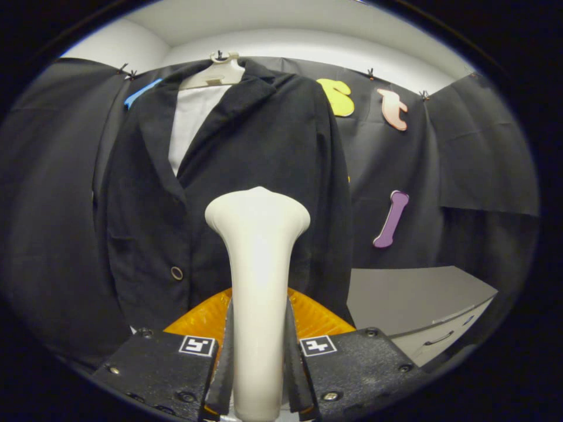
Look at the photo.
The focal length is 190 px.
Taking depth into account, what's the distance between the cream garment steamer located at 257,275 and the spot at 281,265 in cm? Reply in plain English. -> They're about 1.9 cm apart.
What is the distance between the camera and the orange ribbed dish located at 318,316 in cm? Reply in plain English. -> Roughly 9.0 cm.
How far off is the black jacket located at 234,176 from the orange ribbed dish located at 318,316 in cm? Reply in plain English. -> Straight line: 19.6 cm.
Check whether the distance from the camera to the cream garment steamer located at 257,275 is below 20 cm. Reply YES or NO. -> YES
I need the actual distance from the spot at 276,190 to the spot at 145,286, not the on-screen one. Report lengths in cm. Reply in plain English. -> Around 25.7 cm.
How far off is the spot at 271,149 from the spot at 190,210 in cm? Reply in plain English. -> Best guess: 13.7 cm.
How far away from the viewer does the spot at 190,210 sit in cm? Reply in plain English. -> It's about 21.5 cm away.
